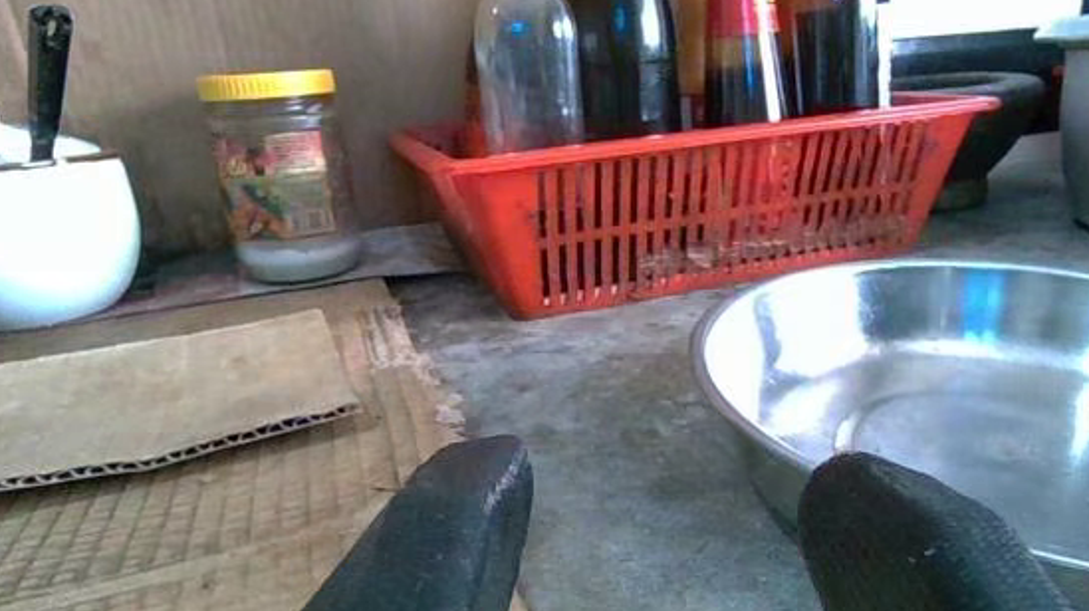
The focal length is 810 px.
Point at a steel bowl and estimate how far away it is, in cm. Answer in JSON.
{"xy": [1000, 379], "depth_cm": 27.9}
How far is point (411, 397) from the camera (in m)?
0.307
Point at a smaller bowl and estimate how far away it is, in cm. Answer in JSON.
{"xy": [54, 223], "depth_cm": 41.9}
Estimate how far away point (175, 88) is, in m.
0.512
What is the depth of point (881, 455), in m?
0.254
